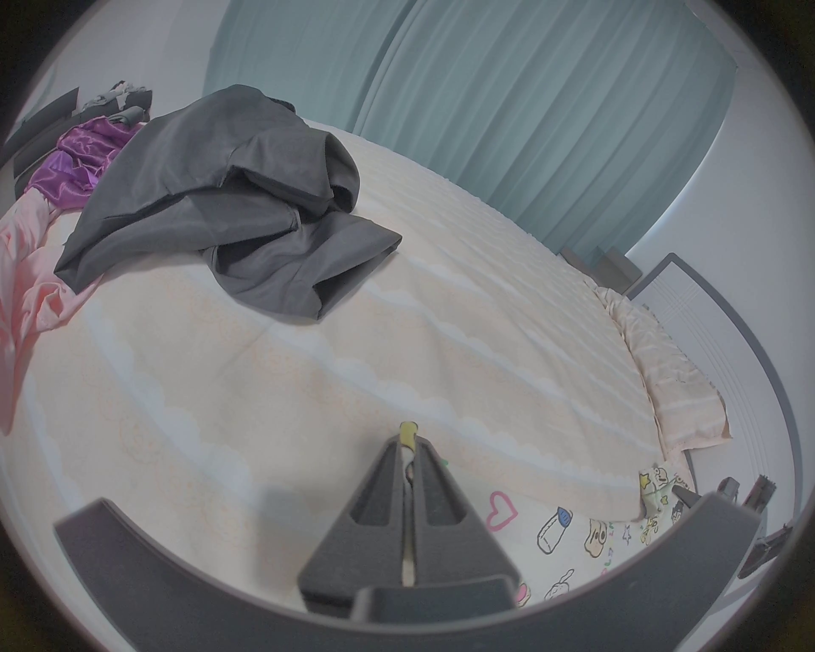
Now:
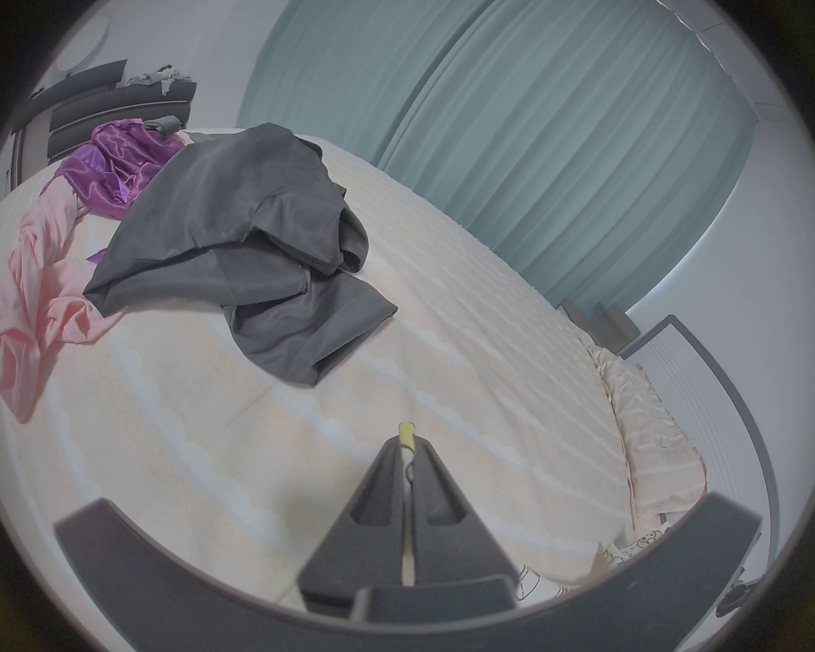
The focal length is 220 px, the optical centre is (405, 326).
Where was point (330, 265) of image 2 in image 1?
[320, 201]
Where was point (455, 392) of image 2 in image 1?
[478, 323]
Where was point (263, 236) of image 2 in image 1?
[242, 178]
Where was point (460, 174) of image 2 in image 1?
[439, 130]
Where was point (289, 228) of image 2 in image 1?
[270, 163]
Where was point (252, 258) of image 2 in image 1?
[232, 200]
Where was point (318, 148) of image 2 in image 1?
[290, 105]
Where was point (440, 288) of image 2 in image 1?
[440, 228]
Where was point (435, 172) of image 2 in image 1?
[413, 131]
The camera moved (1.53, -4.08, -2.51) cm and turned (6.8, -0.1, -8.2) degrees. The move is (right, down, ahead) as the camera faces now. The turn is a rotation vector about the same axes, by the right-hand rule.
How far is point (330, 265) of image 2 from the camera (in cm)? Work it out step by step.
In image 1: (320, 201)
Lens distortion: too large to triangulate
Depth by eye ≈ 21.5 cm
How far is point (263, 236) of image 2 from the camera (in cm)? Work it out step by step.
In image 1: (242, 178)
Lens distortion: too large to triangulate
Depth by eye ≈ 18.4 cm
